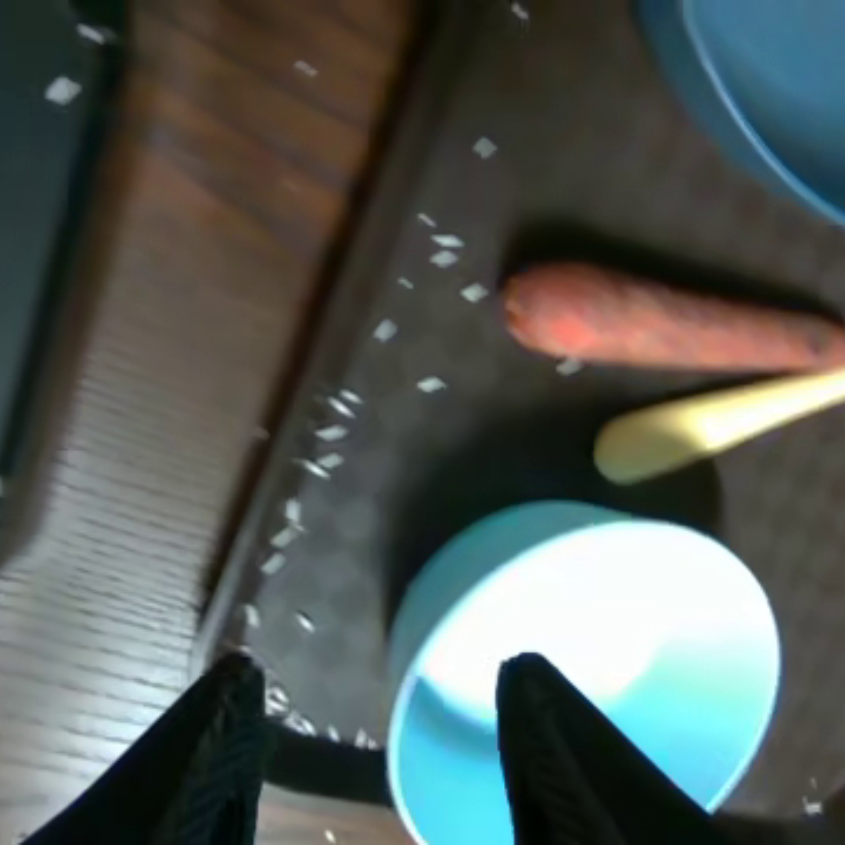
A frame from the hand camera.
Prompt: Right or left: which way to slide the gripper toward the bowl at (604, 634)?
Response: Right.

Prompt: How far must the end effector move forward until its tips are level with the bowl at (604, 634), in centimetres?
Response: Approx. 13.0 cm.

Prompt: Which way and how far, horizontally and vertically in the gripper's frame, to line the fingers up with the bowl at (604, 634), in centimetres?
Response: Right by 7.9 cm and down by 10.5 cm.

